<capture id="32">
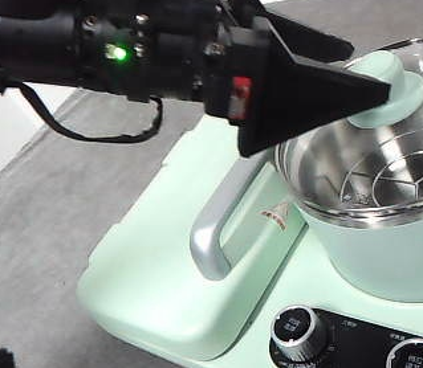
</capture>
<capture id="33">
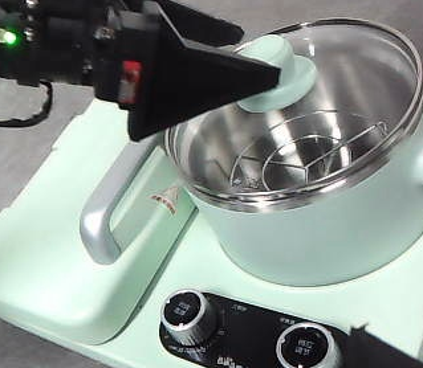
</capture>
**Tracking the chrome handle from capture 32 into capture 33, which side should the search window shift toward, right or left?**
left

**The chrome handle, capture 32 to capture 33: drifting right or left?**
left

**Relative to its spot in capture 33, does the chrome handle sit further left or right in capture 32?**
right

